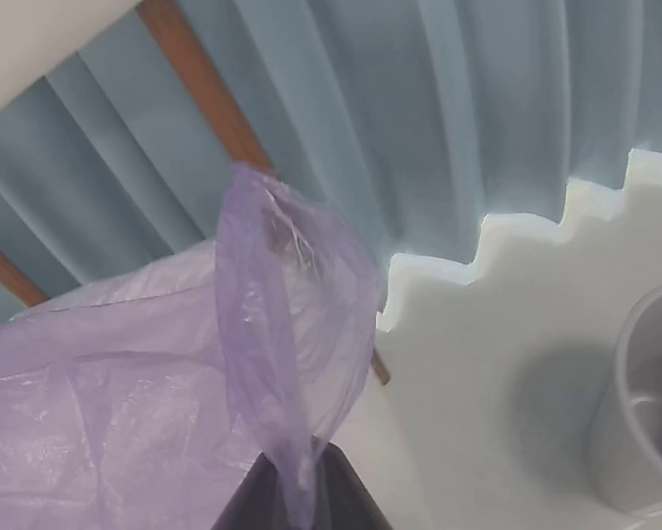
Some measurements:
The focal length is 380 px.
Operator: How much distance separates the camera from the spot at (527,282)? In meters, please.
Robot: 0.659
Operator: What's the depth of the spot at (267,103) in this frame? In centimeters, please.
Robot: 42.5
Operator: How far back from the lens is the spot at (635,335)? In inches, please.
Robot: 13.4
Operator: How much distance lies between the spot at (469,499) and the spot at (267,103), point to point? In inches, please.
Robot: 23.0
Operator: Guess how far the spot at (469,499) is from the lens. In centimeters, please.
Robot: 46.2
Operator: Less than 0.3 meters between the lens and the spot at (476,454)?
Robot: No
